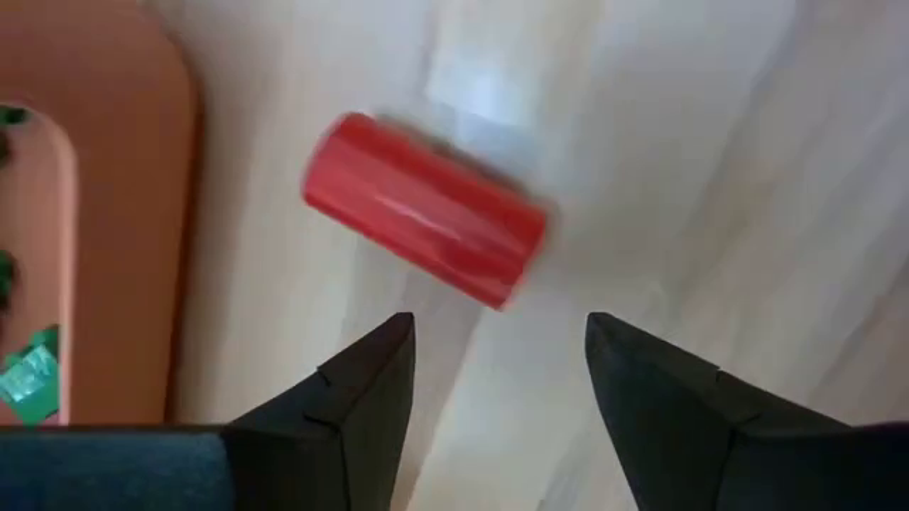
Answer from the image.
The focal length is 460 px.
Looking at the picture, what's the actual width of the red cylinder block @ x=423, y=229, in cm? Looks like 2.8 cm.
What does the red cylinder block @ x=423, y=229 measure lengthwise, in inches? close to 2.3 in
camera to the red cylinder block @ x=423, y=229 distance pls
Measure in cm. Approximately 11.2 cm.
